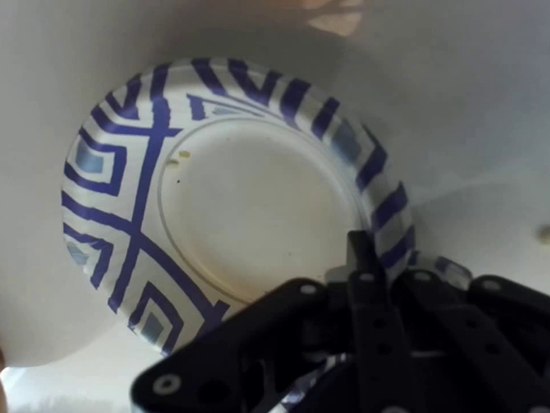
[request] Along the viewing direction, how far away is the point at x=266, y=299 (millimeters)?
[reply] 116 mm
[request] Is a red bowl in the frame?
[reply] no
